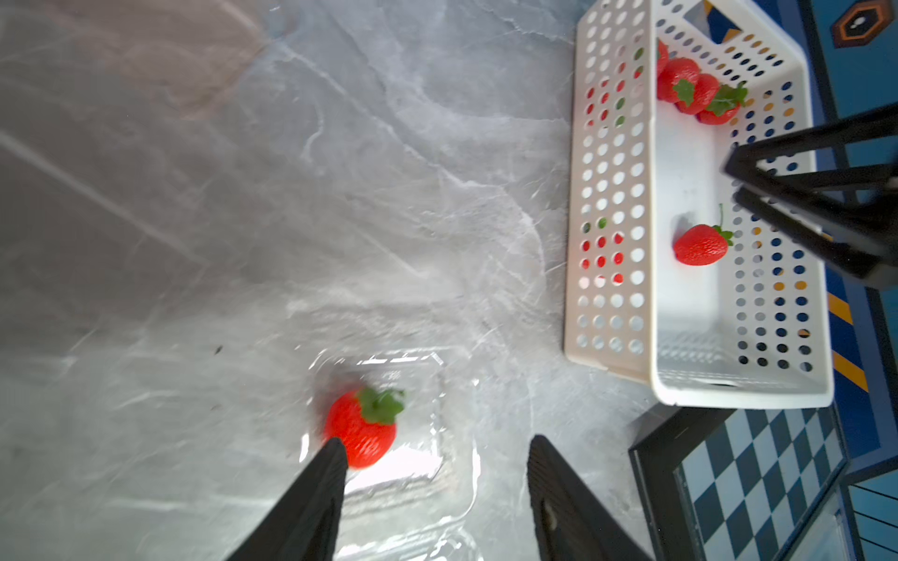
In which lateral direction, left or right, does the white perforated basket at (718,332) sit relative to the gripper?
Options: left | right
right
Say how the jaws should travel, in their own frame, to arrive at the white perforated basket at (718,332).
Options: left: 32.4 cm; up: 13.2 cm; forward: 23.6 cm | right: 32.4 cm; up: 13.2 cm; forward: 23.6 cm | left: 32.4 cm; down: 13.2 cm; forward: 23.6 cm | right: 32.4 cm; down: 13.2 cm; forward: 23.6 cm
right: 32.4 cm; down: 13.2 cm; forward: 23.6 cm
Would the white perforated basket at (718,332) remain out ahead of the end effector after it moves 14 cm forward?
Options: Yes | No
Yes
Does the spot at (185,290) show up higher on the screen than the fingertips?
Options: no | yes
yes
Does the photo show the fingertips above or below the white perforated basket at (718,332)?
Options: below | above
below
